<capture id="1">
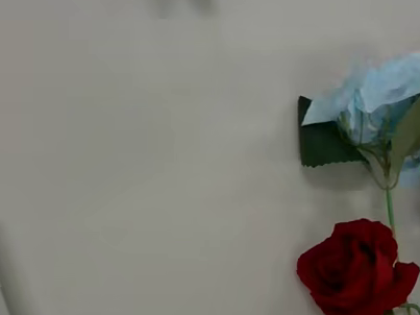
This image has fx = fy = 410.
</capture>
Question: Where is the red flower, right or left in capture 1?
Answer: right

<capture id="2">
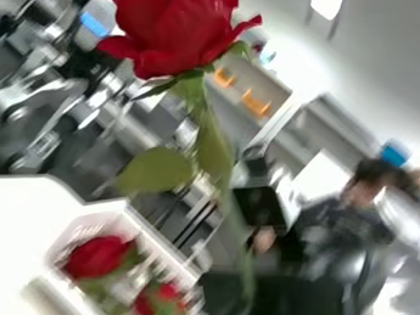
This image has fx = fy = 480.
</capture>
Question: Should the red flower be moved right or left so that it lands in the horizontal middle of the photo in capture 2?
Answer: right

